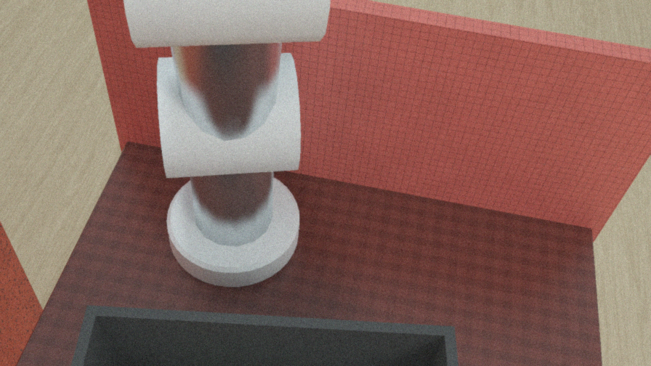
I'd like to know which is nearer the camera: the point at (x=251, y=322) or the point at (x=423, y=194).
the point at (x=251, y=322)

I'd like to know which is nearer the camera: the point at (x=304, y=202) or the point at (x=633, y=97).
the point at (x=633, y=97)

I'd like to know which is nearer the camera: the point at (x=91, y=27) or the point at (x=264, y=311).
the point at (x=264, y=311)

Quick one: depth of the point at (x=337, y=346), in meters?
0.596 metres

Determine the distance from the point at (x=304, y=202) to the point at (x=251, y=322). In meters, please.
0.252 metres

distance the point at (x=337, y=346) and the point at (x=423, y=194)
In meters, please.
0.276 metres

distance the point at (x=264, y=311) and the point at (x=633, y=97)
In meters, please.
0.411 metres

